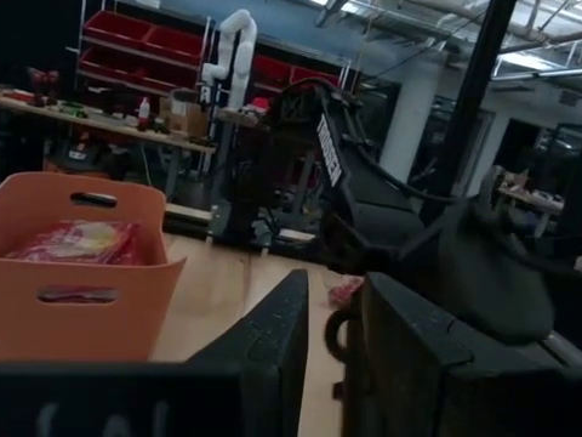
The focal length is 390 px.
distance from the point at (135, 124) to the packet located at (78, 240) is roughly 2.9 meters
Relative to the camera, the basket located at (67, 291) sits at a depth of 0.3 meters.
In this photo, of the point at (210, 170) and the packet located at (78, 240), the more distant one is the point at (210, 170).
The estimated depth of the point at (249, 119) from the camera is 2.7 meters.
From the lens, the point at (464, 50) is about 5.0 meters away.
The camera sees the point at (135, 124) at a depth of 3.1 meters.
